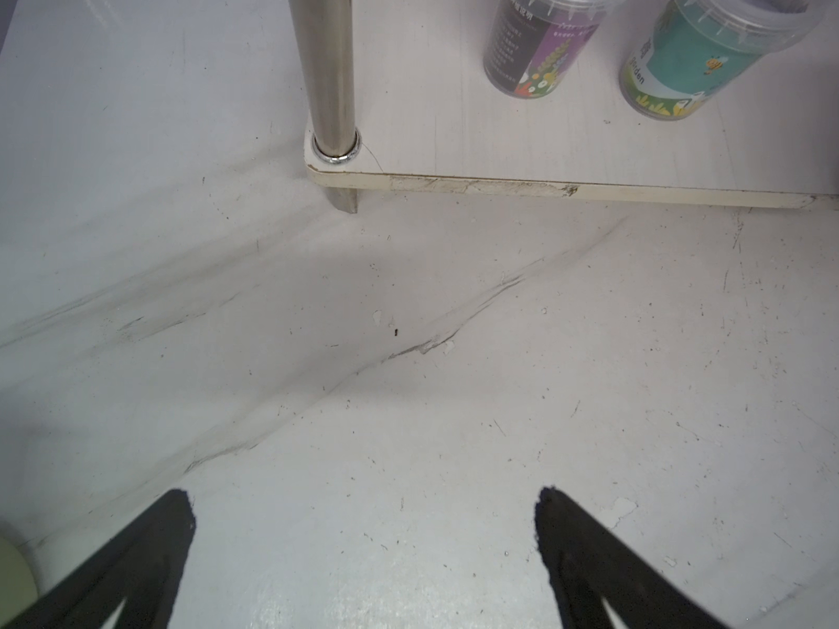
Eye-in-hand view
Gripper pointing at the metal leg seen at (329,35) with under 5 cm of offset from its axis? No
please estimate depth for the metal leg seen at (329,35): About 14.6 cm
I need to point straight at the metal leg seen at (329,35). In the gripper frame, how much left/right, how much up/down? 1.6 cm to the left / 11.7 cm up
